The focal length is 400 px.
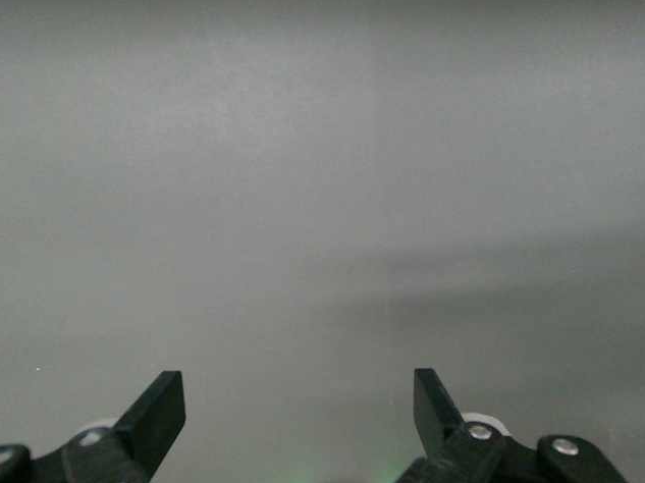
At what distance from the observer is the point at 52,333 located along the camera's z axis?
2.046 feet

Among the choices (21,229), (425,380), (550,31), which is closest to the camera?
(425,380)

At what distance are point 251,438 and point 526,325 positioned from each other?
0.481 meters

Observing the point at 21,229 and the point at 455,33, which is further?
the point at 21,229

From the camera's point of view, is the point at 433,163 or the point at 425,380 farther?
the point at 433,163

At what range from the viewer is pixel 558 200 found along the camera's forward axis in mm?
566

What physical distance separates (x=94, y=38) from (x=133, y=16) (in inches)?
2.47

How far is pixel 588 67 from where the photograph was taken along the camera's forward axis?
53.0 cm

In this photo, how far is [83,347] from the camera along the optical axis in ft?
2.058

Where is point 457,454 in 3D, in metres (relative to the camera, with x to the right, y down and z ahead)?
(0.033, 0.053, 0.096)

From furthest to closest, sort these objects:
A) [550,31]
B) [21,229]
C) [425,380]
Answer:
[21,229], [550,31], [425,380]

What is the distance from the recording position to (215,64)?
21.27 inches

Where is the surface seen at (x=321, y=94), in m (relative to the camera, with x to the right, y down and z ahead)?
(-0.001, -0.203, 0.545)

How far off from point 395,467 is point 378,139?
537 millimetres

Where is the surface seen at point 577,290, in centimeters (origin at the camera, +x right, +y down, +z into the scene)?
(38.7, 7.5, 59.1)

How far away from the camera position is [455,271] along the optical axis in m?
0.590

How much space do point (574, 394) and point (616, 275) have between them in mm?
203

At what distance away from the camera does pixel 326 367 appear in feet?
2.050

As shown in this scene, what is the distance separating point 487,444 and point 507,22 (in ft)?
1.906

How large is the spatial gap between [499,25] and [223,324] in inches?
22.75

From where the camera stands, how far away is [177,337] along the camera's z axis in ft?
2.036

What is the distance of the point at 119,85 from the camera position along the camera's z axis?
54.8 centimetres
